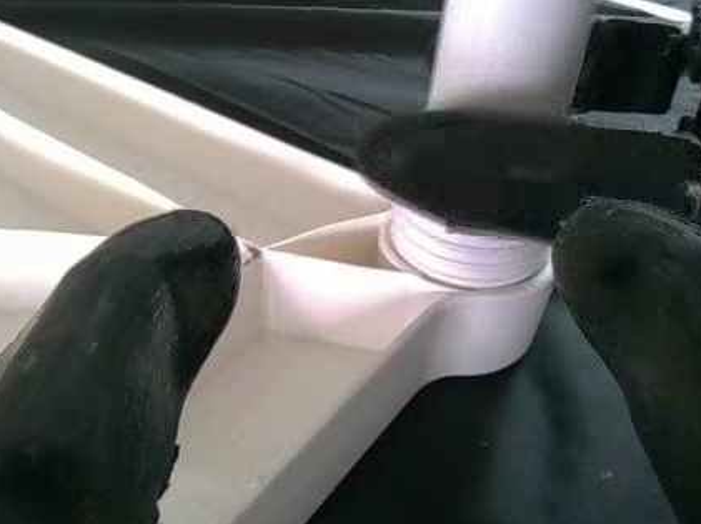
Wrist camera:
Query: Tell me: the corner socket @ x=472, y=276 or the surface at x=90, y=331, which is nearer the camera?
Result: surface at x=90, y=331
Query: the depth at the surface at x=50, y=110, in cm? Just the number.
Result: 28.2
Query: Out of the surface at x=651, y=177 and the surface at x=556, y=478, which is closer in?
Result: surface at x=651, y=177
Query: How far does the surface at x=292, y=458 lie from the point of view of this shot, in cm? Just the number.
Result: 14.8
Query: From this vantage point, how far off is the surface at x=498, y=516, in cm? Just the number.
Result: 17.3
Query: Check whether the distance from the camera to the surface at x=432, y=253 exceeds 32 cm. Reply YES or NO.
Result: NO
